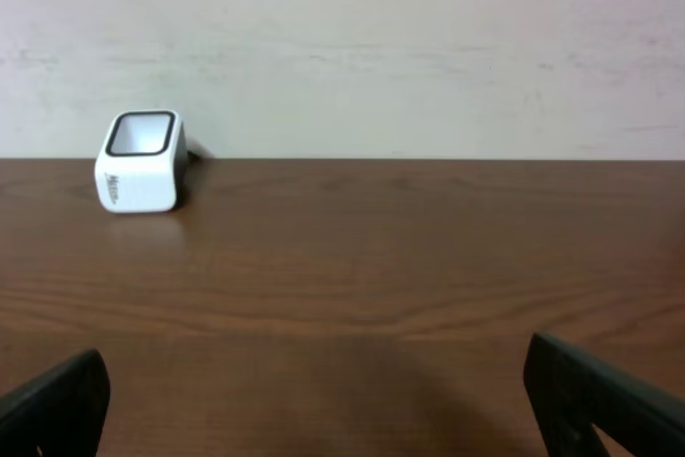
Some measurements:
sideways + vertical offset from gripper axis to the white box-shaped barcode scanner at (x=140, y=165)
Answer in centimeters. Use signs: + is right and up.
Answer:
-18, -5
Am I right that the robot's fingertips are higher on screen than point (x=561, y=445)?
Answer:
yes
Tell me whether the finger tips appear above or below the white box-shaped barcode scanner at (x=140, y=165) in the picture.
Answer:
below
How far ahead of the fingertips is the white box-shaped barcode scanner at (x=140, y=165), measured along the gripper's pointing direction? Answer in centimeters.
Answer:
36
